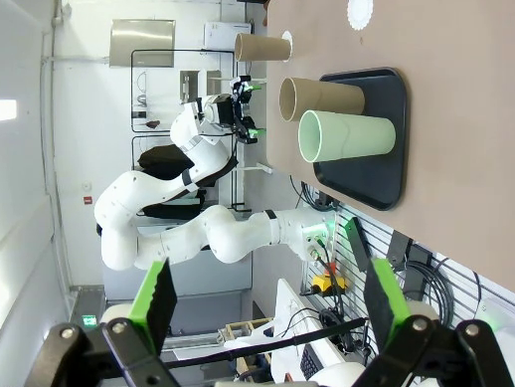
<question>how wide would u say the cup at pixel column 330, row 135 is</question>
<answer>7.2 centimeters</answer>
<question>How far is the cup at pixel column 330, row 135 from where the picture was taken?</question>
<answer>55.0 centimeters</answer>
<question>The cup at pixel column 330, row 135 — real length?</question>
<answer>17.6 centimeters</answer>
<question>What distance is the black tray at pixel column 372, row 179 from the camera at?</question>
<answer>67.8 centimeters</answer>
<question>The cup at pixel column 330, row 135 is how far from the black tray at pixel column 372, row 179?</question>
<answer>18.9 centimeters</answer>
